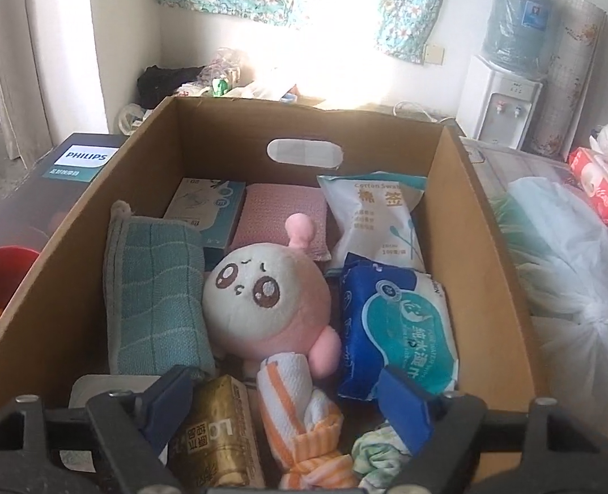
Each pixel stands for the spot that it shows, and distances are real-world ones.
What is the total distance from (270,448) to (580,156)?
2.155 ft

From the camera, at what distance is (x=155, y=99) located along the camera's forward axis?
1628mm

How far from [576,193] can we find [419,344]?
0.50m

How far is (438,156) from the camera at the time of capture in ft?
1.32

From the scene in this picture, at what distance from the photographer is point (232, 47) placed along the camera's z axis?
1.78 meters

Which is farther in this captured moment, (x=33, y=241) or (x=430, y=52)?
(x=430, y=52)

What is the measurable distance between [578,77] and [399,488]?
81.45 inches

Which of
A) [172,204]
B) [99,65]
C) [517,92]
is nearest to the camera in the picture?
[172,204]

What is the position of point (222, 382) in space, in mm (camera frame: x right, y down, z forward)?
(-50, 84, 251)

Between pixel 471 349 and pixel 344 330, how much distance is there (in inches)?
3.59

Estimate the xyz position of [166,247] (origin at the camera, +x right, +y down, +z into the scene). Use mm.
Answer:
(-104, -1, 313)

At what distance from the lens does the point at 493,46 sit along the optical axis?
4.960 ft

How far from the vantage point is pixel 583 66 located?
1.48 m

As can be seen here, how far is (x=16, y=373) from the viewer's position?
18.3 cm

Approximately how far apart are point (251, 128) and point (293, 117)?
0.149 ft

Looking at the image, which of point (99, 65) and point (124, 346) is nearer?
point (124, 346)

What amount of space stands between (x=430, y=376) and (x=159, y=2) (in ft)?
6.40

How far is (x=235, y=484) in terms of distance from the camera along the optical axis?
20.9 cm

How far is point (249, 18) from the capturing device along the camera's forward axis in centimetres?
167.4

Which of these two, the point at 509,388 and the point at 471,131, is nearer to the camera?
the point at 509,388

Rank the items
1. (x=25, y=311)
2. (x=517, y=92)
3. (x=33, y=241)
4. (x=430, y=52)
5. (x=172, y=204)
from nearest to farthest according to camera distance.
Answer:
1. (x=25, y=311)
2. (x=172, y=204)
3. (x=33, y=241)
4. (x=517, y=92)
5. (x=430, y=52)

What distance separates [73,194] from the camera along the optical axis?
1.784ft

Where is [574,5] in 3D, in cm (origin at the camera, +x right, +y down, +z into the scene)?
(117.9, -107.0, 133.9)
